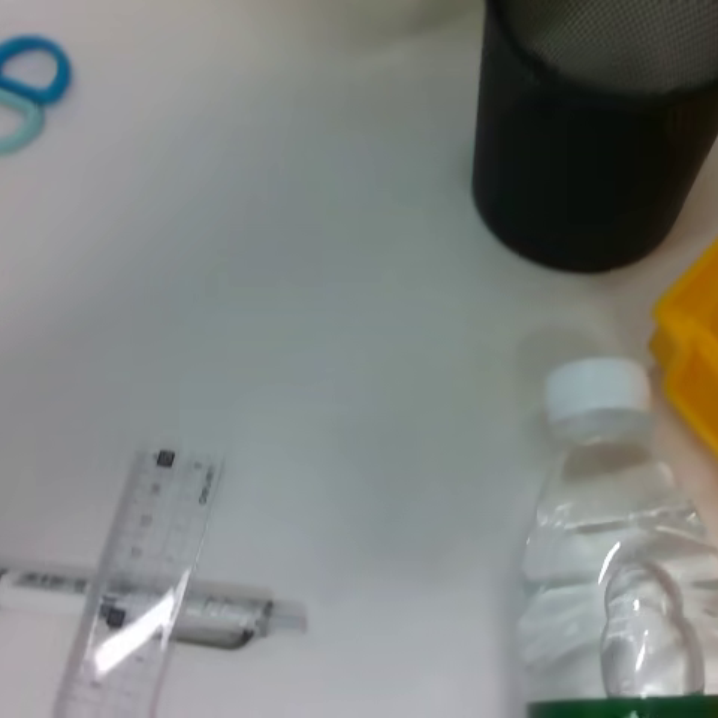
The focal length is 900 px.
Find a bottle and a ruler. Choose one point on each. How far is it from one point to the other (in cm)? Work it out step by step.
Bottle: at (626, 624), depth ≈ 24.7 cm
Ruler: at (154, 542), depth ≈ 29.3 cm
Offset across the image ≈ 14.2 cm
Depth offset = 29.3 - 24.7 = 4.6 cm
Straight-line distance = √(offset across the image² + depth offset²) = √(14.2² + 4.6²) = 14.9 cm
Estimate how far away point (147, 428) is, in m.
0.307
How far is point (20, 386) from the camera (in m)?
0.313
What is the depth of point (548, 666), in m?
0.257
